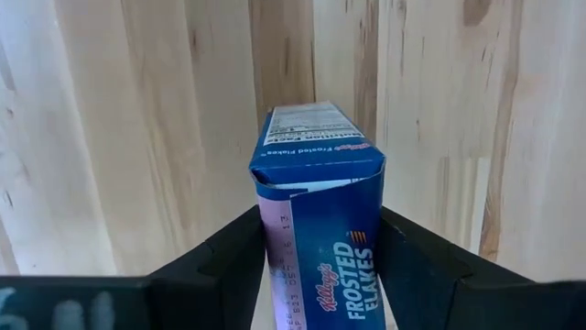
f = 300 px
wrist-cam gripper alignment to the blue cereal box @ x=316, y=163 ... Left: 0.4 cm / up: 2.9 cm.
